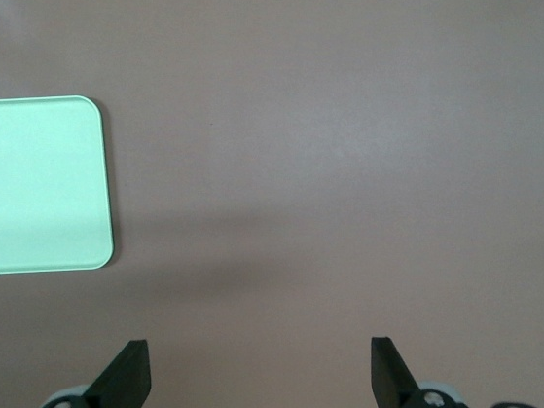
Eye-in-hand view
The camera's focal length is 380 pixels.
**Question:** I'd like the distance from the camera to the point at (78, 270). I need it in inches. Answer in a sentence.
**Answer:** The point at (78, 270) appears at a camera distance of 23.8 in.

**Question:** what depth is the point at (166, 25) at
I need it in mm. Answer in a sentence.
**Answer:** The range from the camera to the point at (166, 25) is 567 mm.

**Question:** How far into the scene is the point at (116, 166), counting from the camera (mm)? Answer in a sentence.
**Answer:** Relative to the camera, the point at (116, 166) sits at a depth of 588 mm.

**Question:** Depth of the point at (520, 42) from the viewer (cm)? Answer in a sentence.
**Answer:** Seen from the camera, the point at (520, 42) lies at a depth of 54.7 cm.

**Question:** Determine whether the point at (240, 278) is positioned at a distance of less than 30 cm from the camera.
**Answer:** no

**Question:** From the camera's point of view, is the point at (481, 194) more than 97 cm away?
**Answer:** no

